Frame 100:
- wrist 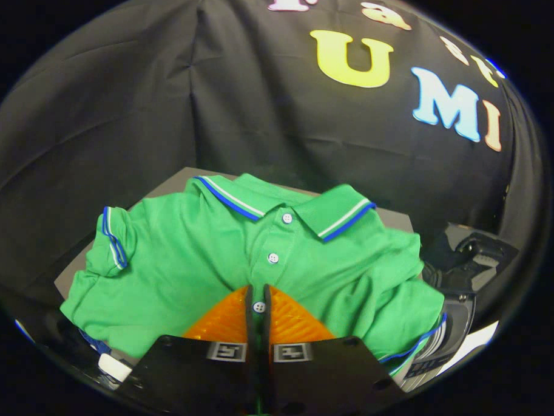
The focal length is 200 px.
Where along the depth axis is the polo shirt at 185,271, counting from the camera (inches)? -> 5.8 in
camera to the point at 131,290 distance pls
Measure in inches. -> 4.9 in
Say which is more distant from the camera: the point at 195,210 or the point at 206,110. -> The point at 206,110
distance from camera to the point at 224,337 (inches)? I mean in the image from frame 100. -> 2.9 in
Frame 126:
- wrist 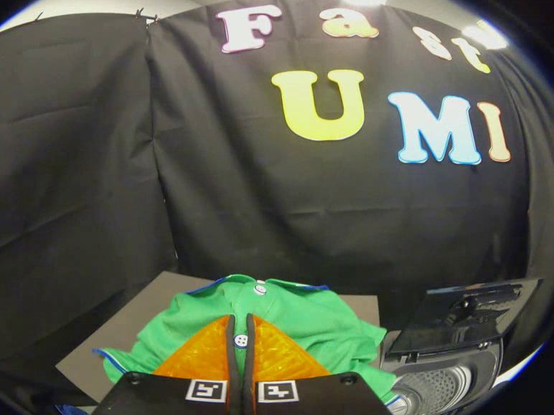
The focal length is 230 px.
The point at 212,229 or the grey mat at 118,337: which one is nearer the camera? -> The grey mat at 118,337
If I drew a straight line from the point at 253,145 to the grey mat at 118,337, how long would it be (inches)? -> 29.7 in
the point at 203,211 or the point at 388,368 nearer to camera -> The point at 388,368
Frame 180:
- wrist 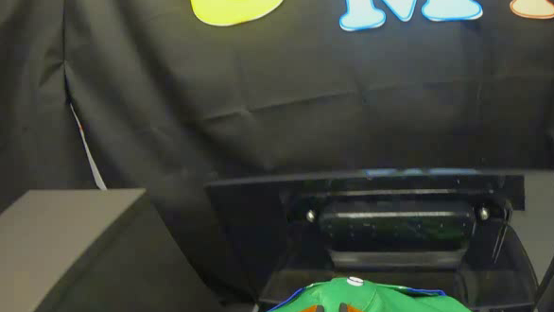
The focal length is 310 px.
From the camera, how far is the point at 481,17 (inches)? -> 22.6 in
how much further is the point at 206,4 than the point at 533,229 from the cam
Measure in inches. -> 22.1 in
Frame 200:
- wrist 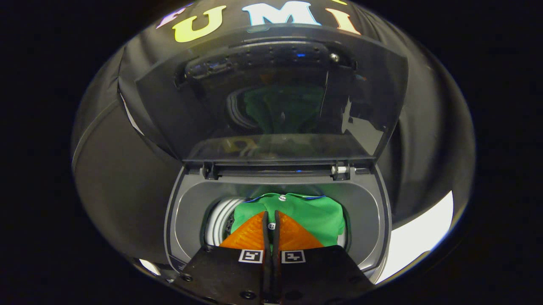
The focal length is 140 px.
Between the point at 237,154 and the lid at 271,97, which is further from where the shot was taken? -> The point at 237,154
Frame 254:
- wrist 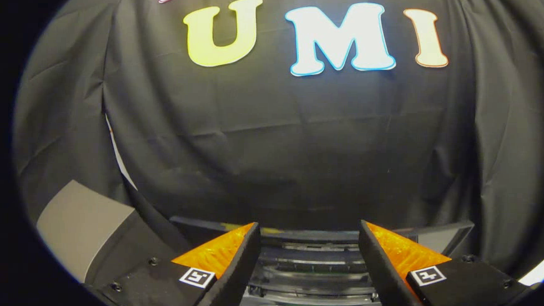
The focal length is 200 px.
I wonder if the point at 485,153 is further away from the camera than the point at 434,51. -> No
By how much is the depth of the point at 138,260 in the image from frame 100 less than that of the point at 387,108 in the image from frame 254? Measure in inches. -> 17.9 in
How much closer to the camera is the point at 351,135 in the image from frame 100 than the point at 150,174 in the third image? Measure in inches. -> 11.4 in
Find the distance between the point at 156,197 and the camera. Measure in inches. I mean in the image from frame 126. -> 31.2 in
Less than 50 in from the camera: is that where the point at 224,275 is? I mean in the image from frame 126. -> Yes
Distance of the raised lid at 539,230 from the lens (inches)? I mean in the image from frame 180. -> 8.0 in
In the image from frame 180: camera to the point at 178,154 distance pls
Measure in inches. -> 37.0 in
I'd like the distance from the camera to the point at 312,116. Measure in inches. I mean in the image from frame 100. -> 26.5 in
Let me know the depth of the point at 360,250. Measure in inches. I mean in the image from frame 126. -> 33.4 in
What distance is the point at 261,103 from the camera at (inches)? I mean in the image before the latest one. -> 5.5 in
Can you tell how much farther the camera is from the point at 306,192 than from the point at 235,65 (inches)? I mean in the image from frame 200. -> 5.0 in
